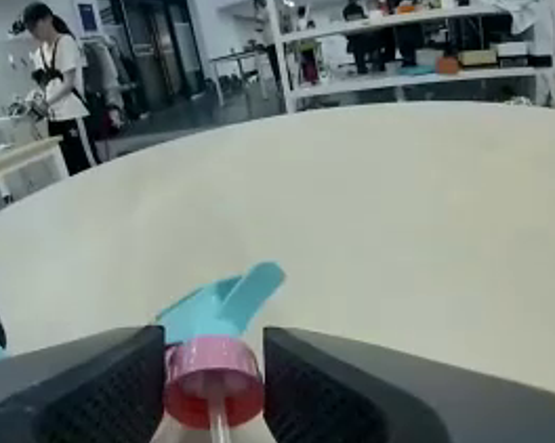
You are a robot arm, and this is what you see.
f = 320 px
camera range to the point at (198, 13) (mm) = 4924
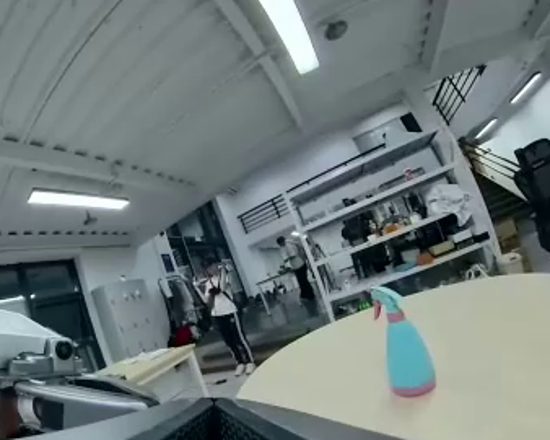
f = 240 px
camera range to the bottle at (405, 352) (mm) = 370
